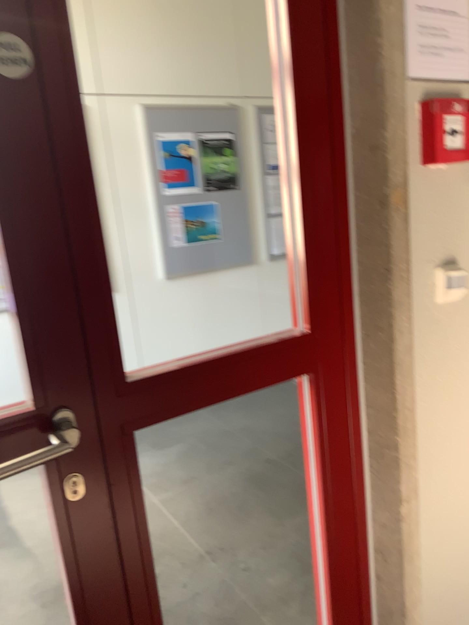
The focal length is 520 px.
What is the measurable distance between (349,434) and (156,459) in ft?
6.37

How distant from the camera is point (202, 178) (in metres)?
3.87

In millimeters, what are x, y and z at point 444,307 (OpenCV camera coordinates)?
(497, -7, 1230)

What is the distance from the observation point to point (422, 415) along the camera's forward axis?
127cm

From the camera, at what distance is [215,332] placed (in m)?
4.12

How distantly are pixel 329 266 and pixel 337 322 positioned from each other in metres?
0.13

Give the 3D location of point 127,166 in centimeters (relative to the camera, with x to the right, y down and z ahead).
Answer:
(-75, -100, 356)

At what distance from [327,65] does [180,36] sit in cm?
307

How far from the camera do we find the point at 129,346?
3.78m

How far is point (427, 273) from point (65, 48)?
34.5 inches

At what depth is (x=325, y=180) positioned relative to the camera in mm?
1062

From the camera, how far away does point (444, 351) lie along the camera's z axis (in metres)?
1.26

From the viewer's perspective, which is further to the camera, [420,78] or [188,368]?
[420,78]

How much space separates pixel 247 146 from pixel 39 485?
2.82 m

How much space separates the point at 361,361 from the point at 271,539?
4.22 ft

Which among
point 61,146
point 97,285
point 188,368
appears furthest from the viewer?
point 188,368

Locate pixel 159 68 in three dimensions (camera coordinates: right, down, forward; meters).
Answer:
(-0.53, -1.69, 3.61)

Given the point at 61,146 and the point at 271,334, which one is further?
the point at 271,334

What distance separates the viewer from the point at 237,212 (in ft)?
13.4

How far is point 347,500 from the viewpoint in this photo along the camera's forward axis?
123cm

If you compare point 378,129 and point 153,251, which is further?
point 153,251

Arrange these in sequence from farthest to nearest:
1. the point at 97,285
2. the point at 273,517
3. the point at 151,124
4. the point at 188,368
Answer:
the point at 151,124 → the point at 273,517 → the point at 188,368 → the point at 97,285

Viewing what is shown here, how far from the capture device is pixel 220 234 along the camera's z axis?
4.03m
